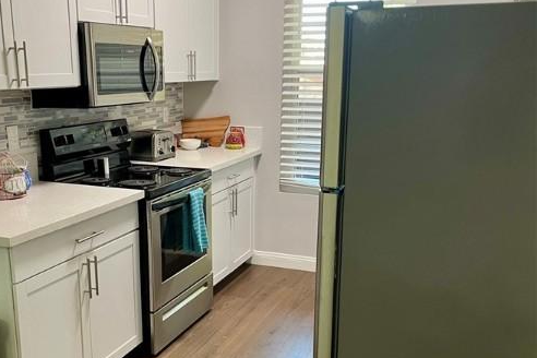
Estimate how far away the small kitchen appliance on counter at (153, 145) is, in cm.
371.9
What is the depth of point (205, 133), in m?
4.465
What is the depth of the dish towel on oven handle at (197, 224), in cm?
328.3
